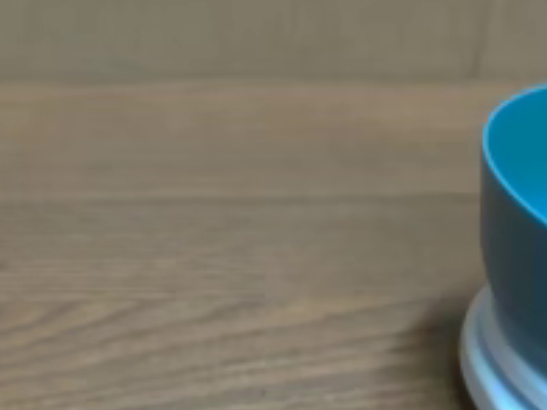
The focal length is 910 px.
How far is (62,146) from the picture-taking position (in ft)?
1.666

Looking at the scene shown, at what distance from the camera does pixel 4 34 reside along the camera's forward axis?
0.574 metres

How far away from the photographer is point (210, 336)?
383mm

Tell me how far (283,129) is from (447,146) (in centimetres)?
9.5

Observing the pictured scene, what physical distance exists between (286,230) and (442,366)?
0.361 ft

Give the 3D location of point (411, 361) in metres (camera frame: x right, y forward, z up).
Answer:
(0.053, 0.388, -0.063)

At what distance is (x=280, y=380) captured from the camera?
1.200 ft

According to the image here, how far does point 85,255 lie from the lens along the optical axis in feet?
1.380

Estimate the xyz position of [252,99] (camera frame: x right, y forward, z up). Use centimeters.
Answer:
(-1.6, 59.2, 6.8)

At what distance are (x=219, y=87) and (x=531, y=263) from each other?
330mm

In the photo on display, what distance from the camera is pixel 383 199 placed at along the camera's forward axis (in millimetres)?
499

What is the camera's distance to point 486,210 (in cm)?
33.8

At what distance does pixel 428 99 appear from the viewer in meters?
0.620

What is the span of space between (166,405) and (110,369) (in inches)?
1.15

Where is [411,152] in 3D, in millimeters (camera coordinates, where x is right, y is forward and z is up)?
(76, 552, 31)

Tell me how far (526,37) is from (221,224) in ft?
1.029

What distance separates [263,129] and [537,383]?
0.867ft

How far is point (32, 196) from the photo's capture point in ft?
1.505
